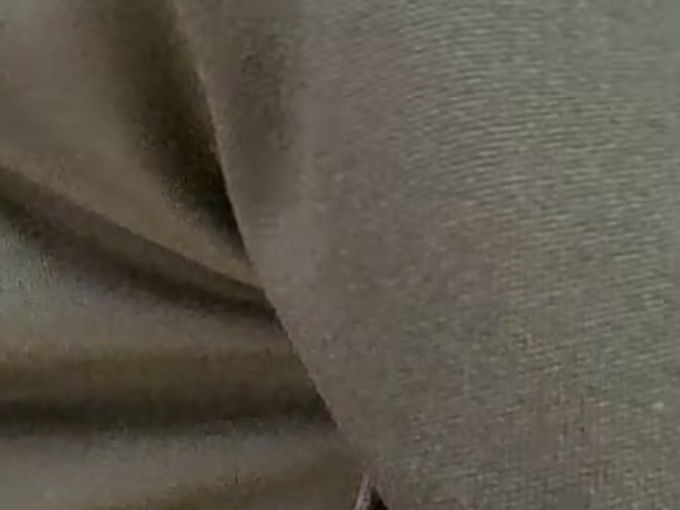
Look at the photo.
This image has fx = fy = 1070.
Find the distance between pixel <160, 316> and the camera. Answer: ~14.6 centimetres
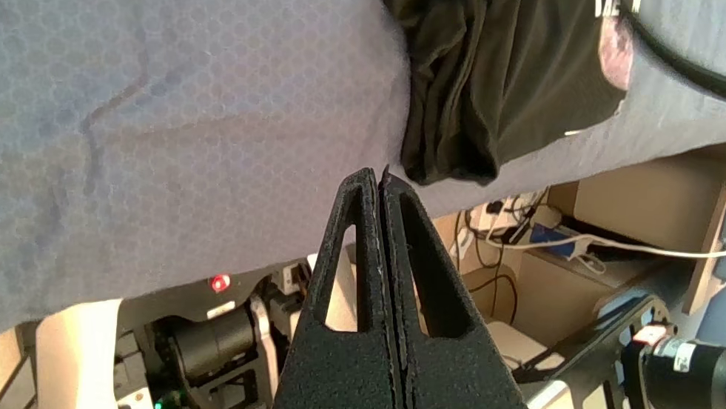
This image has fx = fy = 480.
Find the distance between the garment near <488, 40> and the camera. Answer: ~27.5 centimetres
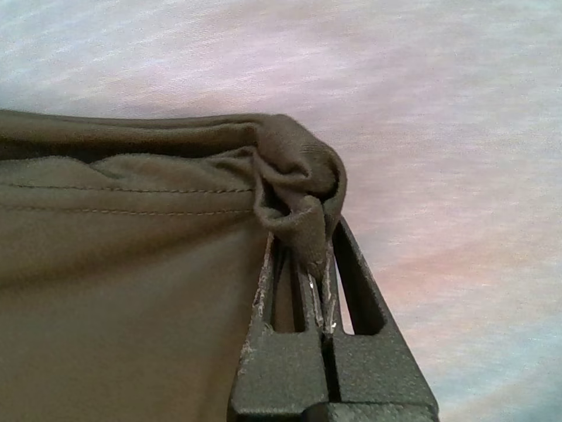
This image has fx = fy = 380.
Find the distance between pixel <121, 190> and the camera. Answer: ~14.5 centimetres
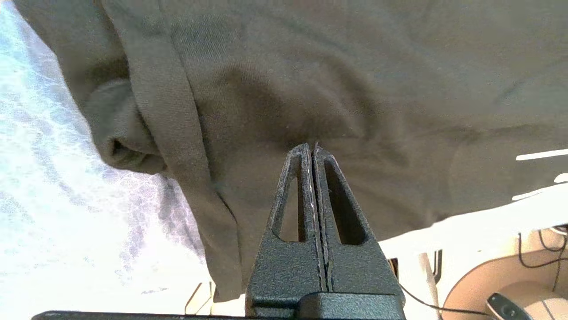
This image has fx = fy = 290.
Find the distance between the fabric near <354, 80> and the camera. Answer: ~12.1 centimetres
